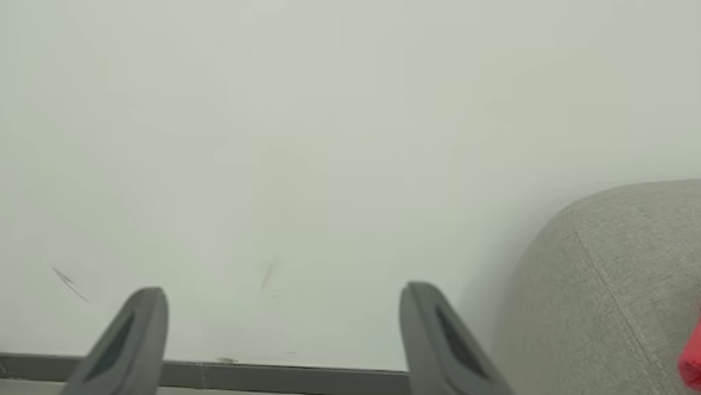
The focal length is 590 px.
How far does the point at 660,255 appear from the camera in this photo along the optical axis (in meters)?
0.403

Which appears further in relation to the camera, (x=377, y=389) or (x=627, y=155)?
(x=377, y=389)

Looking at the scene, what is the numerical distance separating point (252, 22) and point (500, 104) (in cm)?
23.3

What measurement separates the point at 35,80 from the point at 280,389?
462mm

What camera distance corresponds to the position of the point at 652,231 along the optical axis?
0.430 m

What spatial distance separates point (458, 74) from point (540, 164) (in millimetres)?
117

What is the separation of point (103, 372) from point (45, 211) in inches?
25.46

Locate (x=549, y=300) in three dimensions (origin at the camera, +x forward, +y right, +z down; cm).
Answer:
(46.0, 14.9, 7.8)

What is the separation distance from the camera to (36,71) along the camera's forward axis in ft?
1.926

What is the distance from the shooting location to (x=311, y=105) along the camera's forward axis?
58.9 cm

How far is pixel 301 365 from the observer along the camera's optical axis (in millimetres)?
723

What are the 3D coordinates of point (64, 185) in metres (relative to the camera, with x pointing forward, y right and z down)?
(0.636, -0.317, -0.019)

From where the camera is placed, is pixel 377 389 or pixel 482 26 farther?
pixel 377 389

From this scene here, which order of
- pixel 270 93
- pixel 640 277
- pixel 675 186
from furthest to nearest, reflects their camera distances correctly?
1. pixel 270 93
2. pixel 675 186
3. pixel 640 277

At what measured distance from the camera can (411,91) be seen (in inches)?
22.76

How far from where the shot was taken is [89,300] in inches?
27.50

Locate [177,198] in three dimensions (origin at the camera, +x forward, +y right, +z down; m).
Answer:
(0.635, -0.186, -0.002)

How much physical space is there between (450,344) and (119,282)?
658 millimetres

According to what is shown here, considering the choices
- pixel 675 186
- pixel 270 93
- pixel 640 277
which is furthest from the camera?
pixel 270 93

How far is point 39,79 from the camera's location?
0.590 metres

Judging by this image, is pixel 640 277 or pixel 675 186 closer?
pixel 640 277

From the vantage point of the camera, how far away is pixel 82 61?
0.582 meters

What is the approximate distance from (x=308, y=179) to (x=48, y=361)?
1.509 ft
